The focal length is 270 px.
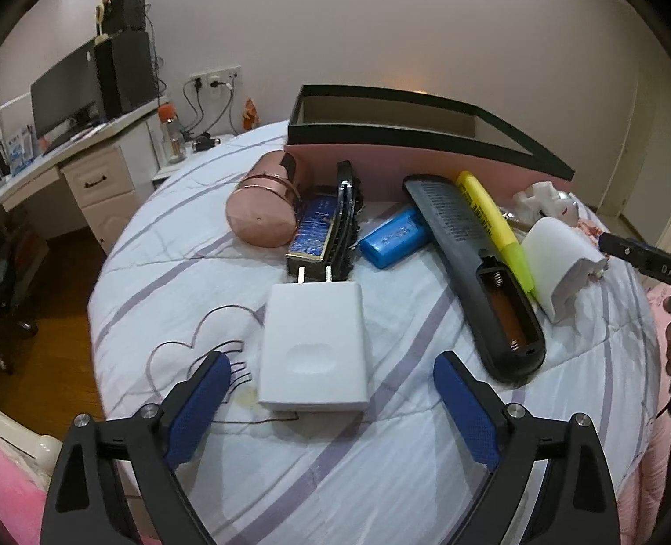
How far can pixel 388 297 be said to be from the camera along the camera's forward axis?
0.431ft

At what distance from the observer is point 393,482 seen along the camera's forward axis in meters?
0.073

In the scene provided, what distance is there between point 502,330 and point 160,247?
20.3 centimetres

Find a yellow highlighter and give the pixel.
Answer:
[494,224]

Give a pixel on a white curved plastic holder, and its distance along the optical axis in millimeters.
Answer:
(560, 263), 115 millimeters

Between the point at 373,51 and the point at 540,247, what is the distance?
1.295 meters

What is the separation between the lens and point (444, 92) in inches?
43.92

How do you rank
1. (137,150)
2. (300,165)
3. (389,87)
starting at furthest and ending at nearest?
(389,87) > (137,150) > (300,165)

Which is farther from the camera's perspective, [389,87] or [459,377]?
[389,87]

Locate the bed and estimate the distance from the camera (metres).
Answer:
(380,474), 0.075 metres

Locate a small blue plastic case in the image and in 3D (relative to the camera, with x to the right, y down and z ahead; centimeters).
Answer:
(395, 239), at (3.4, -1.9, 15.1)

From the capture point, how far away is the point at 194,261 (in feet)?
0.469

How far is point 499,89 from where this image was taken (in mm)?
1087

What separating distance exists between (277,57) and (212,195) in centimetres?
114.7

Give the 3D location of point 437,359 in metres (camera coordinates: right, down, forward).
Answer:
(0.041, 0.035, 0.100)

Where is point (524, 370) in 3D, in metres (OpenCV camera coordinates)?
(0.087, 0.044, 0.096)

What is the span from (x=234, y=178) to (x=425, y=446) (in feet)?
0.770

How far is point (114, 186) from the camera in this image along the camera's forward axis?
26.25 inches

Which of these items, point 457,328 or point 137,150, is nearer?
point 457,328

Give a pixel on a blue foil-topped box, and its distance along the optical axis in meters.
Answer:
[314, 228], 0.150 meters

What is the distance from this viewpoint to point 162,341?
105mm

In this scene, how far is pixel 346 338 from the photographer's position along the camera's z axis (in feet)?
0.295

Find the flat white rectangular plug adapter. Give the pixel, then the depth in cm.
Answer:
(313, 342), 8.9 cm
